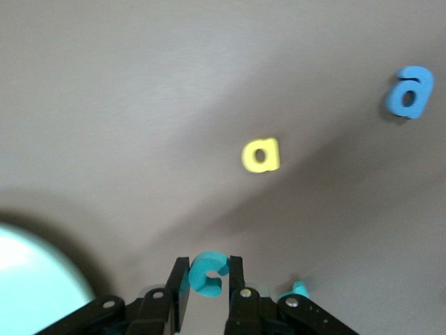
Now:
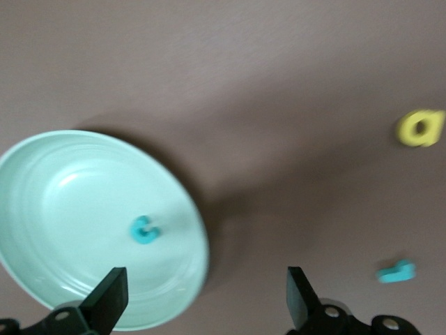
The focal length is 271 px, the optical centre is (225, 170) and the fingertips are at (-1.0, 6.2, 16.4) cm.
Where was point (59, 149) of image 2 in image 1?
out of view
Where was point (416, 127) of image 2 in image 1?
[255, 156]
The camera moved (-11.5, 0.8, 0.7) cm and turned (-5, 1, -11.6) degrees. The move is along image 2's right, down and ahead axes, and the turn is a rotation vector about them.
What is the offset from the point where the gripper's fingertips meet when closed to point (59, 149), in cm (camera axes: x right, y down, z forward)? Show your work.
Match in image 1: out of view, so can't triangulate
Depth: about 21.9 cm
Right of the camera = (x - centre x) * depth / focal length = (59 - 225) * 21.9 / 271 = -13.4 cm
Down from the camera = (y - centre y) * depth / focal length = (149 - 170) * 21.9 / 271 = -1.7 cm
Offset = (right, down, depth) - fingertips = (-13.4, -1.7, 21.9) - (-1.0, 6.2, 16.4) = (-12.4, -7.9, 5.5) cm
Would the fingertips close on that exact spot? no
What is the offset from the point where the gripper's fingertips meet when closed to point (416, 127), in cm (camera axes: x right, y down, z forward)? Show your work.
Match in image 1: (255, 156)
Lens distortion: small
Without the rotation = (255, 156) rotated by (5, -1, 11.6) degrees = (255, 138)
Disparity in x = 255 - 416 = -161 px
Pixels from centre = 255 - 225 = 30 px
Depth = (focal length * move right - pixels from centre * move ahead) / disparity = (271 * (-11.5) - 30 * 0.7) / (-161) = (-3116.5 - 21) / (-161) = -3137.5 / (-161) = 19.5 cm
Right of the camera: about 13.9 cm
Down from the camera: about -3.1 cm
Offset = (right, down, depth) - fingertips = (13.9, -3.1, 19.5) - (-1.0, 6.2, 16.4) = (14.9, -9.3, 3.1) cm
Would the fingertips close on that exact spot? no
